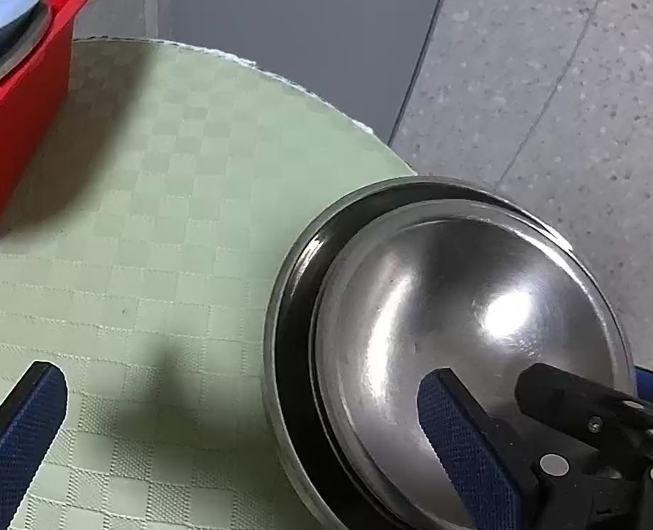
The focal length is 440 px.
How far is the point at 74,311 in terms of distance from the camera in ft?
0.579

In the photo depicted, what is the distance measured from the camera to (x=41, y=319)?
0.170m

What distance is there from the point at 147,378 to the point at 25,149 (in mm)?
153

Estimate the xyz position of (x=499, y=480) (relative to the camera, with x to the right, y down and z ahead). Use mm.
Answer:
(36, 42, 74)

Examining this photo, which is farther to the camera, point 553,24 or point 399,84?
point 399,84

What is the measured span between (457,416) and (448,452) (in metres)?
0.010

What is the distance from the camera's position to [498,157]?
64.6 centimetres

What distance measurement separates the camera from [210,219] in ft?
0.714

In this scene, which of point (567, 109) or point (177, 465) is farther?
point (567, 109)

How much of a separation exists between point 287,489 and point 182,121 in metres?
0.213

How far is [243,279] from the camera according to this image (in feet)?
0.665

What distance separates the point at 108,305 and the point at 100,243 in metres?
0.036

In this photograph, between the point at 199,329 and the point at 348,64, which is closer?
the point at 199,329

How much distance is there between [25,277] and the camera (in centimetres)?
17.8

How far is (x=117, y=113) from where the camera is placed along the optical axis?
9.52 inches

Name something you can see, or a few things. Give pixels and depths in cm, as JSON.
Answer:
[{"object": "green checked cloth", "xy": [111, 261], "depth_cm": 19.3}]

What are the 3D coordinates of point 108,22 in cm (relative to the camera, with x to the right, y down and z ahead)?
(-52.9, -62.0, 88.3)

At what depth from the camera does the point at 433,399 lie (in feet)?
0.354
